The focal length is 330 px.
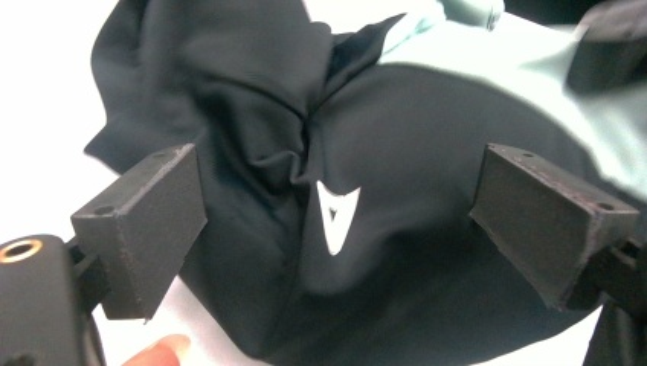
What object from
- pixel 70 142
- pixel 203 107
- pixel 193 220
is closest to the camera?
pixel 193 220

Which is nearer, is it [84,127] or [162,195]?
[162,195]

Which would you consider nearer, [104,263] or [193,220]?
[104,263]

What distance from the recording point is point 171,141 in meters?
0.155

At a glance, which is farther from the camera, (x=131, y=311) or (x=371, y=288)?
(x=371, y=288)

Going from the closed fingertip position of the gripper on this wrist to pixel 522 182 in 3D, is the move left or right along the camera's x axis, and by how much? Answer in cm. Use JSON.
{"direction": "right", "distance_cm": 4.5}

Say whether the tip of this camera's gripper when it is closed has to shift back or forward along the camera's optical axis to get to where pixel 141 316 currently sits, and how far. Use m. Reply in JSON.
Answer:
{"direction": "back", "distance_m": 0.036}

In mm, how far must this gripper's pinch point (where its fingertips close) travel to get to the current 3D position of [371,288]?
46

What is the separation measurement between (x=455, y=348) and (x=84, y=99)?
0.836ft

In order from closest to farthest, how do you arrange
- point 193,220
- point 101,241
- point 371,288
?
point 101,241 < point 193,220 < point 371,288

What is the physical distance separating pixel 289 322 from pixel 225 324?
0.080 ft

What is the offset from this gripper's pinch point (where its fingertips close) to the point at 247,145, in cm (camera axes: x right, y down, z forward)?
(-4.0, -1.3, 4.5)

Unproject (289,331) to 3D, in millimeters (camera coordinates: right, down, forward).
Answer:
(-13, 54, 121)

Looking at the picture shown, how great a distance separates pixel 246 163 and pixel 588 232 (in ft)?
0.407

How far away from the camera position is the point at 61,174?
0.174 meters

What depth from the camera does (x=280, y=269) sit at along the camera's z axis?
0.128m

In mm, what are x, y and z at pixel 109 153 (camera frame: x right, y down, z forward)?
(-105, -15, 161)

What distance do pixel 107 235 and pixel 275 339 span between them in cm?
7.8

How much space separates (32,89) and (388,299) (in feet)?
0.841

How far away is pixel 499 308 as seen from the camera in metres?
0.118

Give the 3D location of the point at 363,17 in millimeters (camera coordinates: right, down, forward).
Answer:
(46, -190, 378)

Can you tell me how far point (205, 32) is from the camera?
16.8cm

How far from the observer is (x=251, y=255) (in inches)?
5.11

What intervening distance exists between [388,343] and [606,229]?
84 millimetres

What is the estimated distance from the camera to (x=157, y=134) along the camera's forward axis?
157 millimetres

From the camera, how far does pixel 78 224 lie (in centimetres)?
6.3

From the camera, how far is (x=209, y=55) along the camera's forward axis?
16.5 cm
